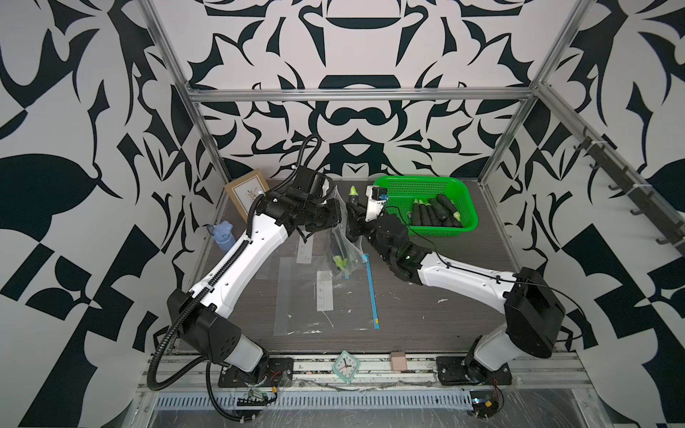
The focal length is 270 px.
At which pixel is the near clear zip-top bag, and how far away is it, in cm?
(337, 302), 88.6 cm
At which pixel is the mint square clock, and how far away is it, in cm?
(346, 366), 74.8 cm
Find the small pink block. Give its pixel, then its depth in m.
(398, 358), 0.766 m
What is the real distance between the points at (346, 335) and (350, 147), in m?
0.72
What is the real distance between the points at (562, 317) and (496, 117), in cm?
80.7
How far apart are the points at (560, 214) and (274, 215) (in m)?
0.88
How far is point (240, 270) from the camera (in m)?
0.45
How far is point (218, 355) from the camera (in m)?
0.44
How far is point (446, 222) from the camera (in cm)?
103.4
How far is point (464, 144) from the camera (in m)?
1.13
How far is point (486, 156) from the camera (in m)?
1.18
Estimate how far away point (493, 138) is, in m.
1.10
